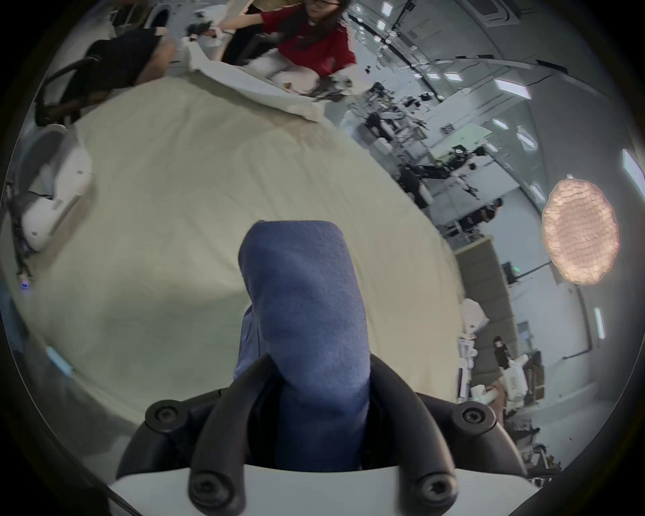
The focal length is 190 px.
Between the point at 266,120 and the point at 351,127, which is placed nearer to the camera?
the point at 266,120

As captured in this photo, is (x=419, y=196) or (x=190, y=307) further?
(x=419, y=196)

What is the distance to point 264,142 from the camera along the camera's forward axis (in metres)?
0.451

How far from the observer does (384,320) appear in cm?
47.5

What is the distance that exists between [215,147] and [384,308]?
59.1 cm

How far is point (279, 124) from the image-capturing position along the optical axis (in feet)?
1.751

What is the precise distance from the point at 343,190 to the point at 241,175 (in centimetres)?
34.2

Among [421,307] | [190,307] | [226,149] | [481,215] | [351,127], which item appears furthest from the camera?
[481,215]

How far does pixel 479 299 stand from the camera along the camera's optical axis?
102.5cm

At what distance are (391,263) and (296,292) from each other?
0.587m

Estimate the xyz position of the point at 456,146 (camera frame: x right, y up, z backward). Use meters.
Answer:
(2.001, 1.671, -2.065)

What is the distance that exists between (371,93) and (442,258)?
5878 mm

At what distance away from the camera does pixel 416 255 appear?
787mm

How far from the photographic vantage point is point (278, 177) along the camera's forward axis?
1.421ft

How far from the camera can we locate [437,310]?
2.426 ft

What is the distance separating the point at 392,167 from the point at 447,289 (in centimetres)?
272.4

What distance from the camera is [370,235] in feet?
1.933

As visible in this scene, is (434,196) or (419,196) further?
(434,196)

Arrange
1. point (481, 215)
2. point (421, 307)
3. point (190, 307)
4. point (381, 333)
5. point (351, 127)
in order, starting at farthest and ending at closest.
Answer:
point (481, 215) → point (351, 127) → point (421, 307) → point (381, 333) → point (190, 307)

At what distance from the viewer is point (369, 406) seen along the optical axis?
0.062 metres

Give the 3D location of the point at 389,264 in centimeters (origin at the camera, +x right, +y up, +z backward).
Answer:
(21.8, -2.0, -59.7)

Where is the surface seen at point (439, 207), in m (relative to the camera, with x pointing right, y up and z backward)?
(2.169, 0.943, -3.033)

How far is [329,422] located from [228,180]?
413 millimetres
